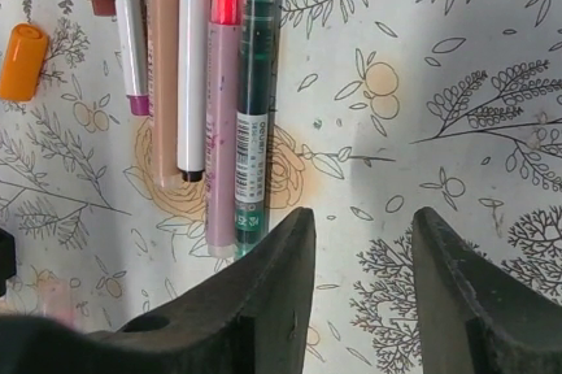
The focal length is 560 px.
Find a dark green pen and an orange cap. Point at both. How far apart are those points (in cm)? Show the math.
Dark green pen: at (257, 34), depth ≈ 16.4 cm
Orange cap: at (25, 56), depth ≈ 21.1 cm
Offset across the image ≈ 9.8 cm
Depth offset = 21.1 - 16.4 = 4.7 cm
Straight-line distance = √(offset across the image² + depth offset²) = √(9.8² + 4.7²) = 10.9 cm
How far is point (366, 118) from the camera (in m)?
0.165
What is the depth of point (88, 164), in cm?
22.5
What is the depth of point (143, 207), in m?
0.218
